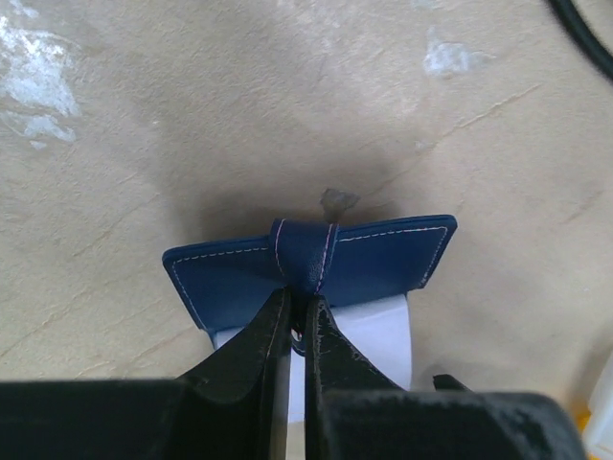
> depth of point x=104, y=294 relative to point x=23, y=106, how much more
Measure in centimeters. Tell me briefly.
Point x=104, y=294 sits 4.8 centimetres further back.
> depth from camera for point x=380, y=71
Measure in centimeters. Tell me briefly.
It's roughly 14.6 centimetres from the lens.
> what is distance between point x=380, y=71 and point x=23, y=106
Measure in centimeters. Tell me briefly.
Roughly 11.7 centimetres in a straight line.
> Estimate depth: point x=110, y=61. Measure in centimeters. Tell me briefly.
12.8 centimetres from the camera.
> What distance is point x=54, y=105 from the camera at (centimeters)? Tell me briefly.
It's roughly 13.1 centimetres from the lens.
